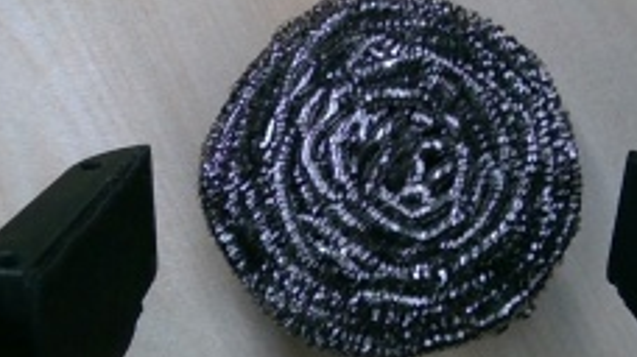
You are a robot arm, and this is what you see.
Ignore everything else; how wide is the round steel scourer at pixel (392,154)? Report lengths in cm. Use a full sentence.
Answer: The estimated width of the round steel scourer at pixel (392,154) is 5.6 centimetres.
